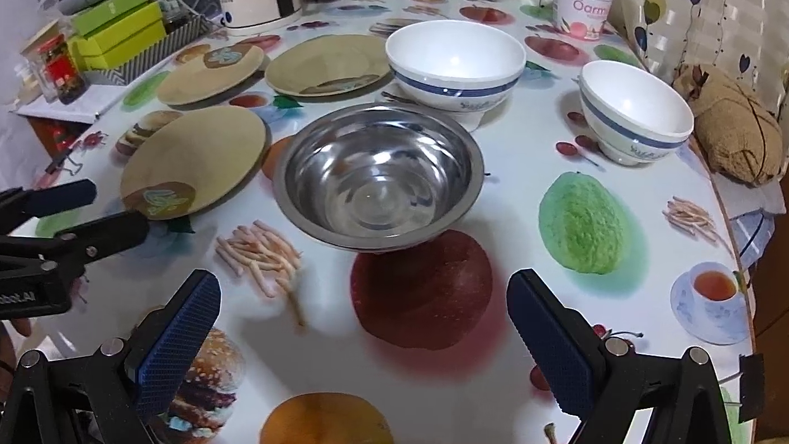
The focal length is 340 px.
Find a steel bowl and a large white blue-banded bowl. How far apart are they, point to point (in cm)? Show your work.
Steel bowl: pixel (372, 178), depth ≈ 25.2 cm
Large white blue-banded bowl: pixel (446, 65), depth ≈ 28.3 cm
Offset across the image ≈ 11.9 cm
Depth offset = 28.3 - 25.2 = 3.1 cm
Total distance = sqrt(offset across the image^2 + depth offset^2) = sqrt(11.9^2 + 3.1^2) = 12.3 cm
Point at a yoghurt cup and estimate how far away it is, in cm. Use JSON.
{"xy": [583, 4], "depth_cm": 38.8}
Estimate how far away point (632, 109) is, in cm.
24.0
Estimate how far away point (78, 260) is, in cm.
10.9
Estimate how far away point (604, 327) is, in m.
0.146
